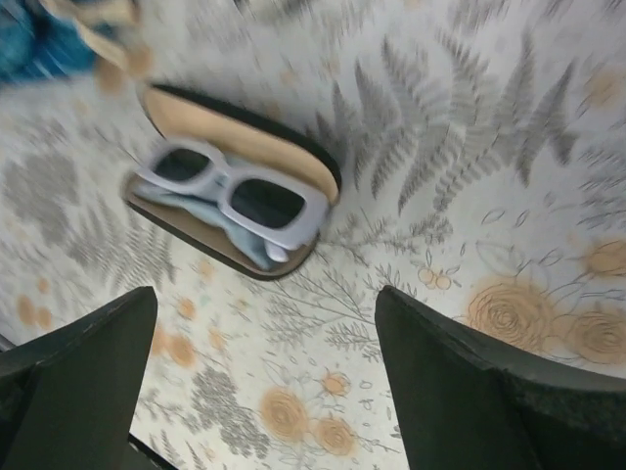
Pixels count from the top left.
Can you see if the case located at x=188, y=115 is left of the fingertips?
yes

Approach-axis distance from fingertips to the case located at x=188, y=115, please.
0.167 meters

